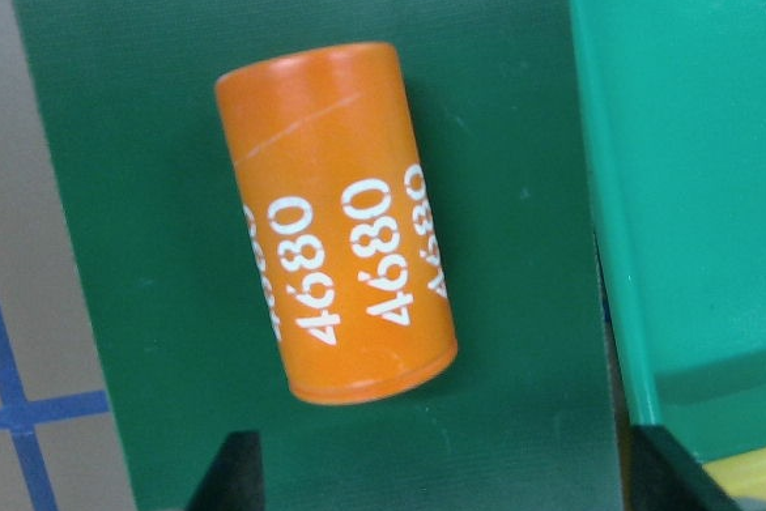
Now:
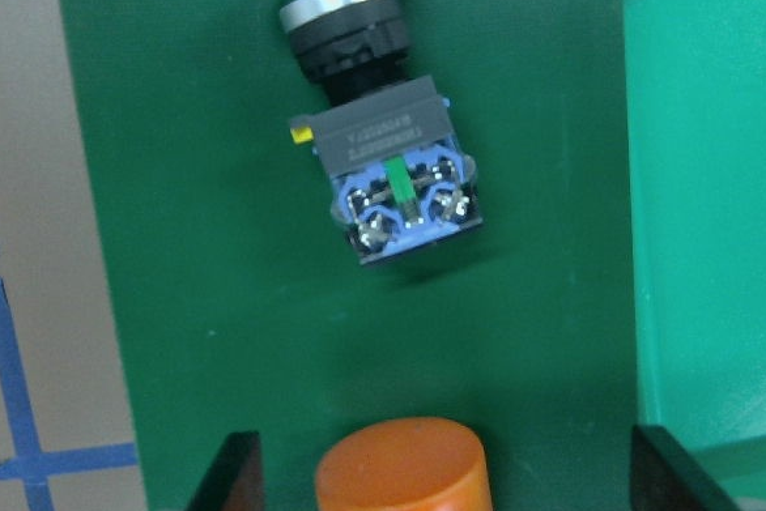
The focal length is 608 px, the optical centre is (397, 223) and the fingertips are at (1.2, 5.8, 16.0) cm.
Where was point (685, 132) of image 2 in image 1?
[651, 48]
